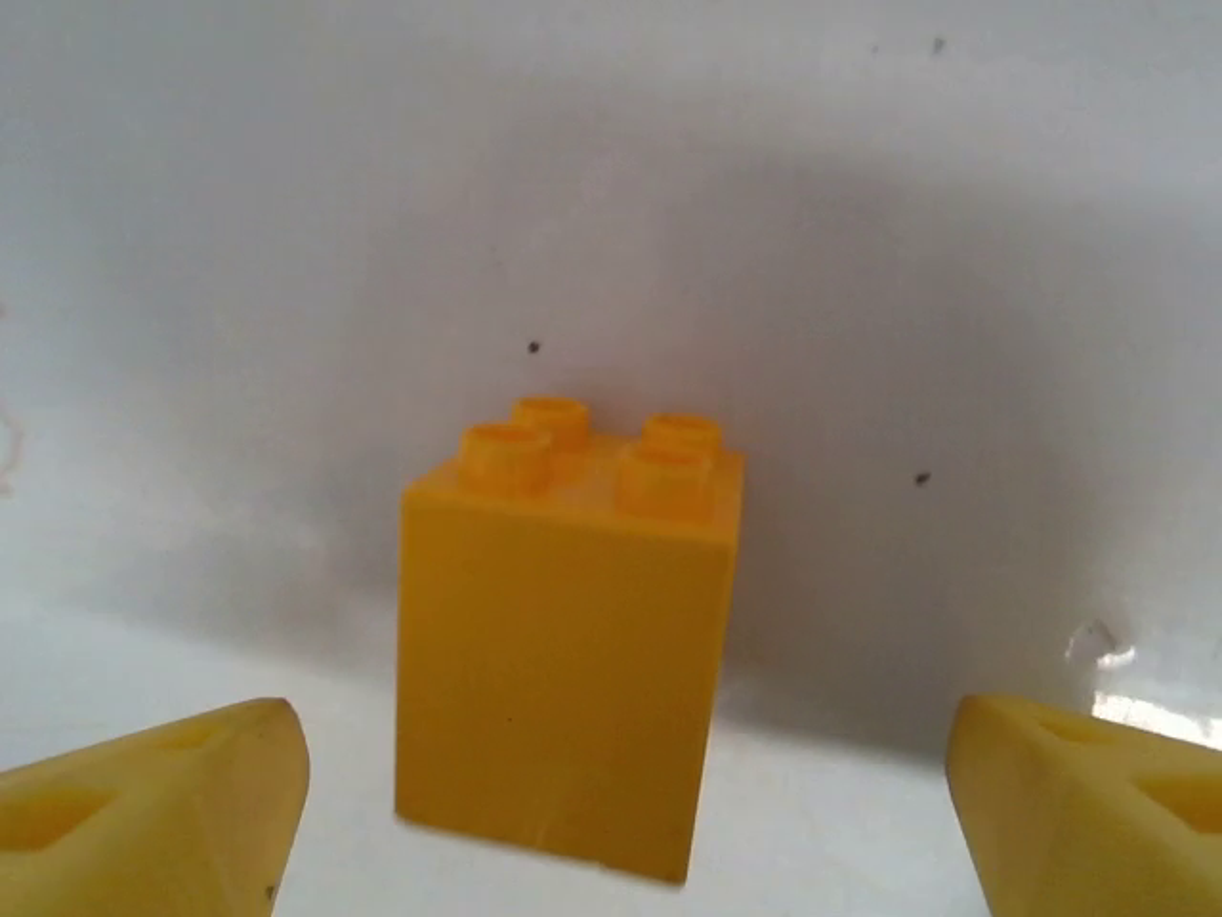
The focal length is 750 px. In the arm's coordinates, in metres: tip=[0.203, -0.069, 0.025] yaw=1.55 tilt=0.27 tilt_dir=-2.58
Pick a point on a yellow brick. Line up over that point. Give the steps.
Yellow brick: at (564, 660)
Spot straight below the gripper: (624, 737)
Error right in the image ≈ -0.002 m
Error up in the image ≈ 0.020 m
Image right, in the arm's axes = (cos(yaw), sin(yaw)) = (cos(1.55), sin(1.55)) = (0.021, 1.000)
Image up, in the arm's axes = (-sin(yaw), cos(yaw)) = (-1.000, 0.021)
Move = error right × image right + error up × image up = -0.002 × (0.021, 1.000) + 0.020 × (-1.000, 0.021) = (-0.020, -0.002) m
Goal = tip + move = (0.203, -0.069) + (-0.020, -0.002) = (0.183, -0.071) m
Distance to move = √((-0.020)² + (-0.002)²) = 0.02010 m
Lined up before the move (within 0.02 m)? 0.02010 ≥ 0.02, so no
